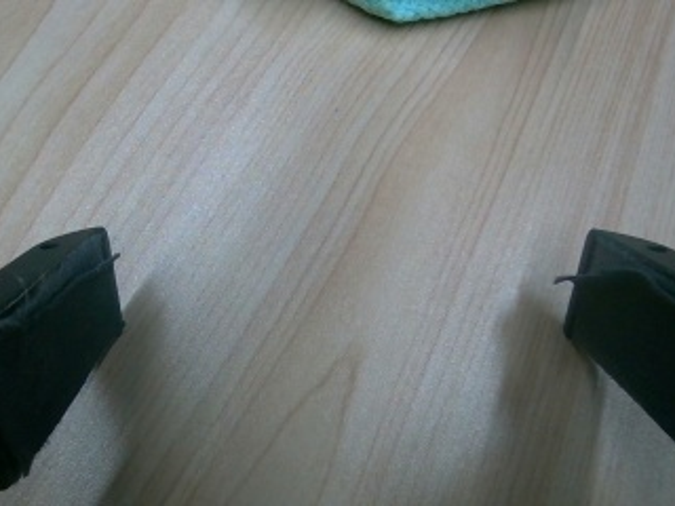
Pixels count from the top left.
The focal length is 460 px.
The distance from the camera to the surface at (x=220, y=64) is 0.121 meters.
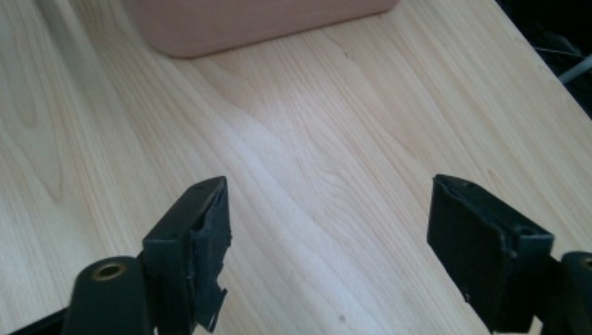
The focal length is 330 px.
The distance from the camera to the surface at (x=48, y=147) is 0.190 meters.
